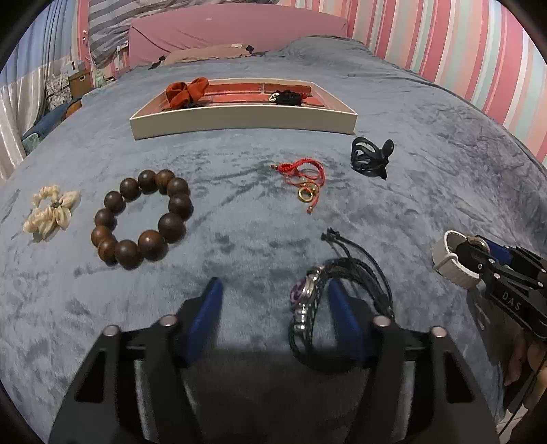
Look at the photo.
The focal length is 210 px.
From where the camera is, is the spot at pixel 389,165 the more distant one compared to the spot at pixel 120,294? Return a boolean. True
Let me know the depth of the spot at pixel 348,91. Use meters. 0.522 m
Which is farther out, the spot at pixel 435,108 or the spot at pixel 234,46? The spot at pixel 234,46
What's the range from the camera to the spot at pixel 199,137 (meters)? 0.234 m
